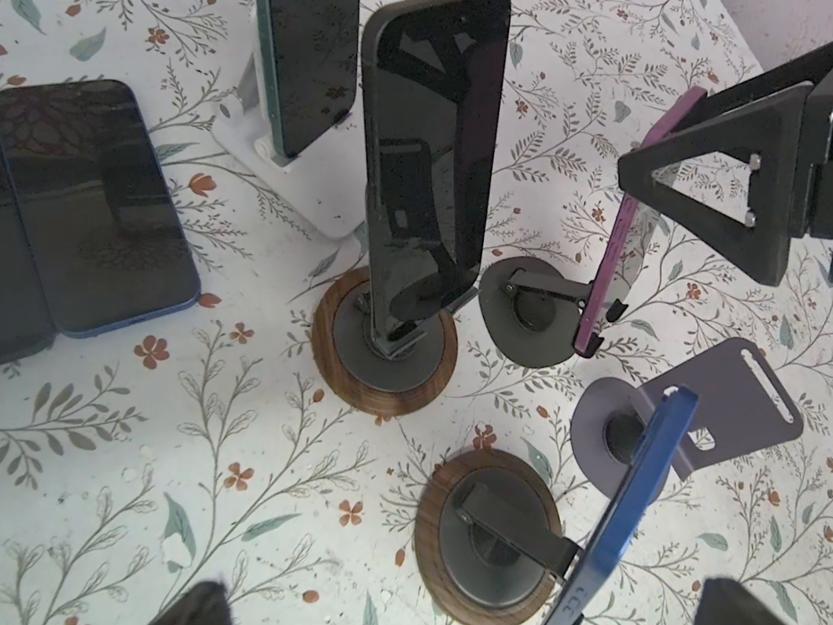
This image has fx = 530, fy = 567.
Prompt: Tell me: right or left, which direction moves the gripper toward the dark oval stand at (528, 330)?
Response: right

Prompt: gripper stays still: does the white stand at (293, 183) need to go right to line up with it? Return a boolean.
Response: true

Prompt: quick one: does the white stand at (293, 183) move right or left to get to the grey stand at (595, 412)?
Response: right

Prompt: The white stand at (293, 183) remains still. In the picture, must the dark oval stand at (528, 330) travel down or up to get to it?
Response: up

